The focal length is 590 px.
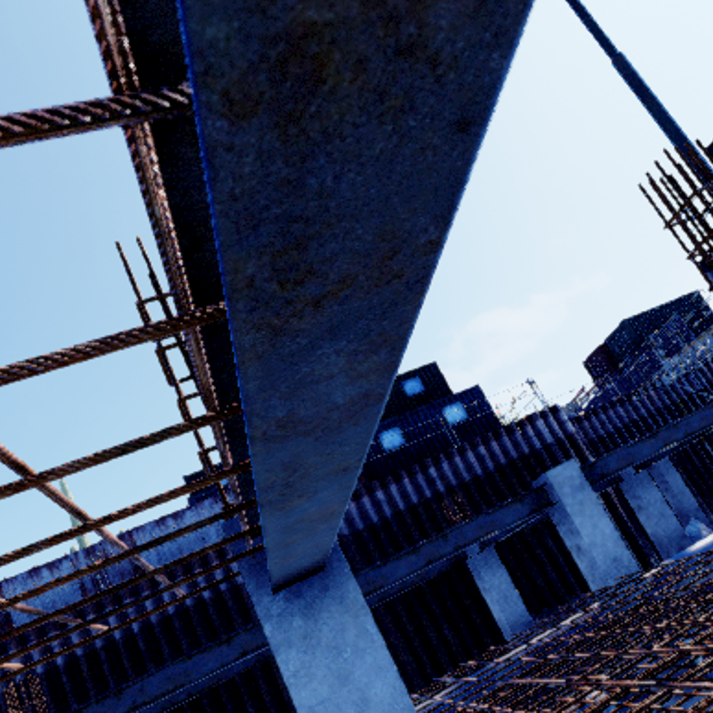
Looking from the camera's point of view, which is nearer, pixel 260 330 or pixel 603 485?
pixel 260 330

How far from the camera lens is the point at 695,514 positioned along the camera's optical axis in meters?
19.9

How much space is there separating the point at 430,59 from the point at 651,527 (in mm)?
16761

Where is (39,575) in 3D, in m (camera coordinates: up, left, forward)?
(-7.09, 10.02, 18.79)

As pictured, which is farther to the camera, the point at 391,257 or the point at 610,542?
the point at 610,542

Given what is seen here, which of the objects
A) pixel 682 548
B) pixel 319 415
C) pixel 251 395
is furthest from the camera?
pixel 682 548

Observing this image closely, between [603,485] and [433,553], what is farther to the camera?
[603,485]

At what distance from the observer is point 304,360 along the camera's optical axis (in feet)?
3.34

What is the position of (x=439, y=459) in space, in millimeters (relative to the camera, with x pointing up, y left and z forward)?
(-3587, -2868, 19575)

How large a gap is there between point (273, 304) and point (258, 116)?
300 millimetres

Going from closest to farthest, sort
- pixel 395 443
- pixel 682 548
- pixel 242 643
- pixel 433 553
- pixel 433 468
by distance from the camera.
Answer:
pixel 242 643 < pixel 433 553 < pixel 682 548 < pixel 433 468 < pixel 395 443

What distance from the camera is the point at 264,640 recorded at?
7.92 metres

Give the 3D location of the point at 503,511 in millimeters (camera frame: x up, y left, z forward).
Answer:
(-2561, -2433, 9228)

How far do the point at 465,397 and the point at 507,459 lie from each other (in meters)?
4.30

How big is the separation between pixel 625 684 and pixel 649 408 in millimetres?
25839

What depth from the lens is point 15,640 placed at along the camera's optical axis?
15.8 meters

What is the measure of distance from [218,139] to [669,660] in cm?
424

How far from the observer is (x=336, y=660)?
3.23 meters

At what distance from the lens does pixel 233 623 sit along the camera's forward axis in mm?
16399

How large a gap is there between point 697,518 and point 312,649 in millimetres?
21314

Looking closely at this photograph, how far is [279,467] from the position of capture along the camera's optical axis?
143 centimetres

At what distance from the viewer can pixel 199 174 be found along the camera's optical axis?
1.09 meters

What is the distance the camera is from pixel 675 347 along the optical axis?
3016 centimetres
